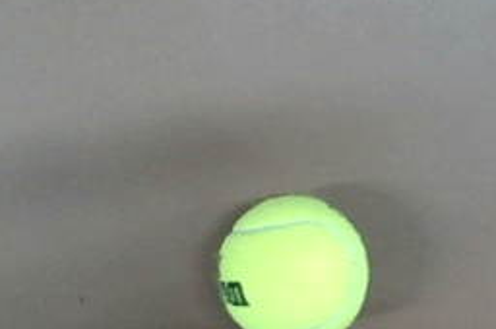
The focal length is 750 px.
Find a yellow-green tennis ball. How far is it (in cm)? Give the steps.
Location: (293, 260)
Edges: (219, 272), (369, 272)
Span in the image = 369 - 219 = 150 px
Real span ≈ 6.3 cm
Depth = focal length · real span / span in the image = 750 · 6.3 / 150 = 31.5 cm
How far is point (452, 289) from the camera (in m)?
0.373
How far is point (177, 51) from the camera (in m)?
0.343
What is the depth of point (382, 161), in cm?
35.5
